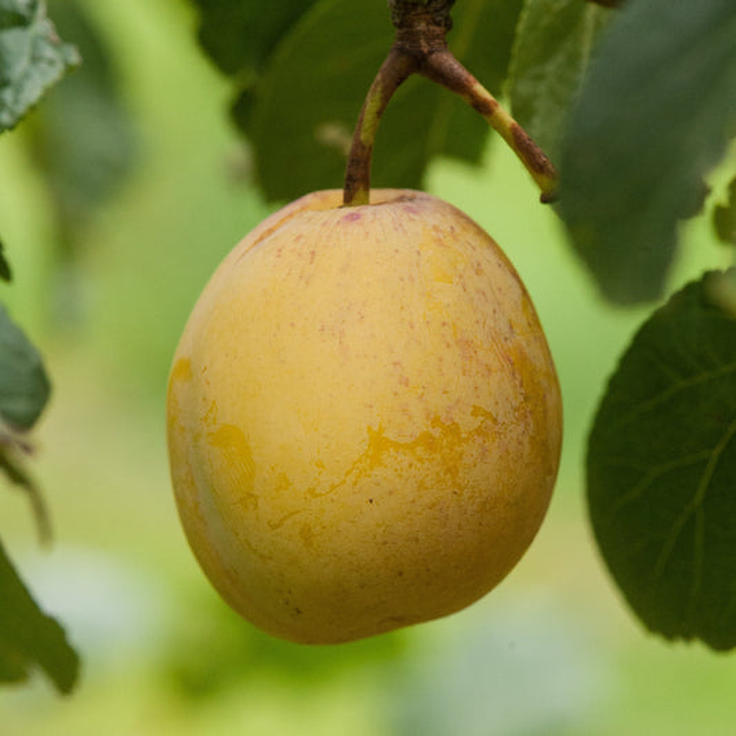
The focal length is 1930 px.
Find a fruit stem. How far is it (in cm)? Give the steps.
Pixel: (370, 124)
Endpoints: (345, 206), (398, 49)
Apparent size = √((398 - 345)² + (206 - 49)²) = 166 px
Real size ≈ 1.7 cm
Depth = focal length × real size / apparent size = 1930 × 1.7 / 166 = 19.8 cm
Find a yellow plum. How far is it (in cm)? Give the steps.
Pixel: (362, 417)
Endpoints: (325, 641), (399, 194)
Apparent size = √((399 - 325)² + (641 - 194)²) = 453 px
Real size ≈ 4.5 cm
Depth = focal length × real size / apparent size = 1930 × 4.5 / 453 = 19.2 cm
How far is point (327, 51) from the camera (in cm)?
25.5
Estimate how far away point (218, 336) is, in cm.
19.6
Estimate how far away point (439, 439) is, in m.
0.187
